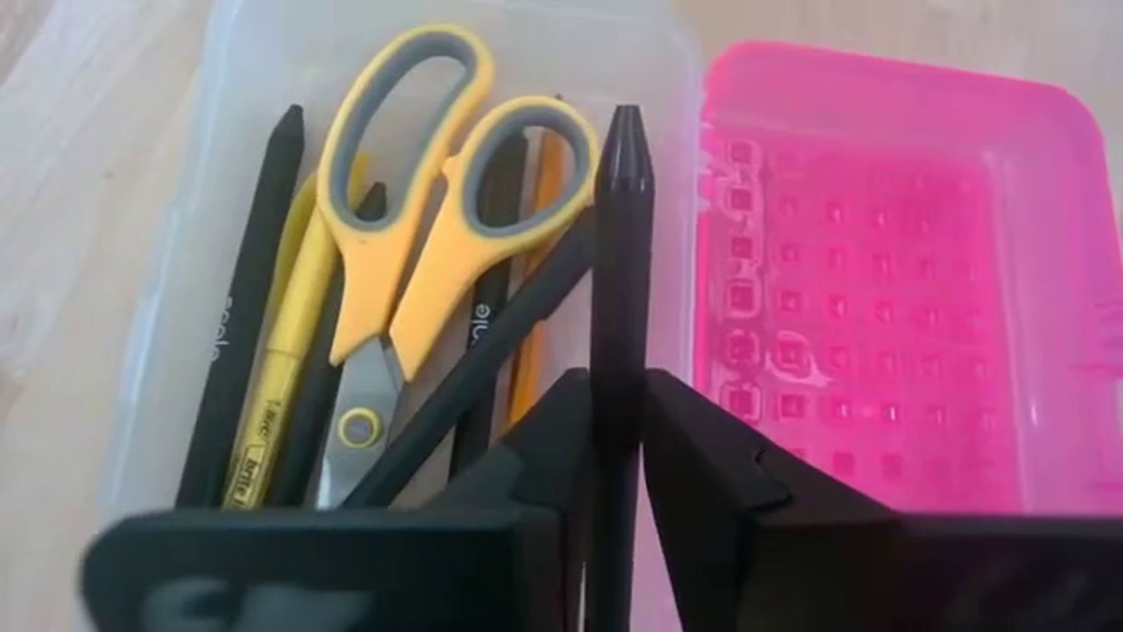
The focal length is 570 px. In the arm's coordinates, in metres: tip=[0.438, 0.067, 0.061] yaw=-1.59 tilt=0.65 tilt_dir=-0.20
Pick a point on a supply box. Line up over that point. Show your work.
Supply box: pixel (160, 316)
Going straight down, the gripper lands at: (615, 411)
Offset right in the picture: about -0.119 m
Offset up in the picture: about 0.032 m
Picture right, in the arm's axes = (cos(yaw), sin(yaw)) = (cos(-1.59), sin(-1.59)) = (-0.019, -1.000)
Picture up, in the arm's axes = (-sin(yaw), cos(yaw)) = (1.000, -0.019)
Move = offset right * picture right + offset up * picture up = -0.119 * (-0.019, -1.000) + 0.032 * (1.000, -0.019) = (0.034, 0.118) m
New position = tip + move = (0.438, 0.067) + (0.034, 0.118) = (0.472, 0.185) m
Distance to move = sqrt(0.034^2 + 0.118^2) = 0.123 m
Lined up to begin with (within 0.02 m)? 0.123 >= 0.02, so no
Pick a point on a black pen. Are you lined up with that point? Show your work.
Black pen: pixel (618, 264)
Going straight down, the gripper lands at: (615, 411)
Offset right in the picture: about -0.004 m
Offset up in the picture: about 0.020 m
Picture right, in the arm's axes = (cos(yaw), sin(yaw)) = (cos(-1.59), sin(-1.59)) = (-0.019, -1.000)
Picture up, in the arm's axes = (-sin(yaw), cos(yaw)) = (1.000, -0.019)
Move = offset right * picture right + offset up * picture up = -0.004 * (-0.019, -1.000) + 0.020 * (1.000, -0.019) = (0.020, 0.004) m
New position = tip + move = (0.438, 0.067) + (0.020, 0.004) = (0.458, 0.071) m
Distance to move = sqrt(0.020^2 + 0.004^2) = 0.02040 m
Lined up (within 0.02 m)? 0.02040 >= 0.02, so no
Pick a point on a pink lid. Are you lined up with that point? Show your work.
Pink lid: pixel (878, 283)
Going straight down, the gripper lands at: (615, 411)
Offset right in the picture: about 0.106 m
Offset up in the picture: about 0.051 m
Picture right, in the arm's axes = (cos(yaw), sin(yaw)) = (cos(-1.59), sin(-1.59)) = (-0.019, -1.000)
Picture up, in the arm's axes = (-sin(yaw), cos(yaw)) = (1.000, -0.019)
Move = offset right * picture right + offset up * picture up = 0.106 * (-0.019, -1.000) + 0.051 * (1.000, -0.019) = (0.049, -0.107) m
New position = tip + move = (0.438, 0.067) + (0.049, -0.107) = (0.487, -0.040) m
Distance to move = sqrt(0.049^2 + (-0.107)^2) = 0.118 m
Lined up (within 0.02 m)? 0.118 >= 0.02, so no
